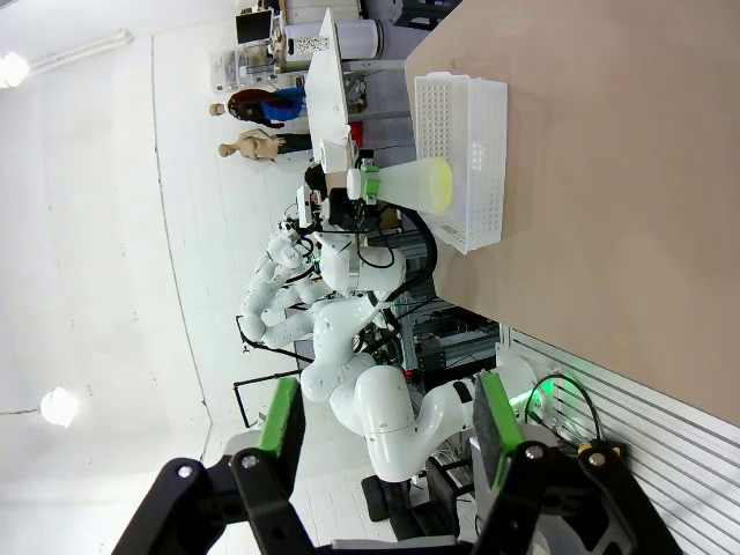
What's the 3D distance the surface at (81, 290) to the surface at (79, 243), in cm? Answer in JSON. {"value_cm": 51.2}
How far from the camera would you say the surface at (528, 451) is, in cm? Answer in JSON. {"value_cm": 10.4}
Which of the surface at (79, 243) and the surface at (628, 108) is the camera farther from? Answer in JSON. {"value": "surface at (79, 243)"}
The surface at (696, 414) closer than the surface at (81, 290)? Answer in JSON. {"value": true}
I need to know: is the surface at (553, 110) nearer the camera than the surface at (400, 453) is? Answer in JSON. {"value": true}
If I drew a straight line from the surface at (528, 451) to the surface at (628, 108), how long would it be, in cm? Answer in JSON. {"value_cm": 42.8}
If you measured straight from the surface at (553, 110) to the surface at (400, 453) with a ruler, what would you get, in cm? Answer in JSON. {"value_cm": 66.0}
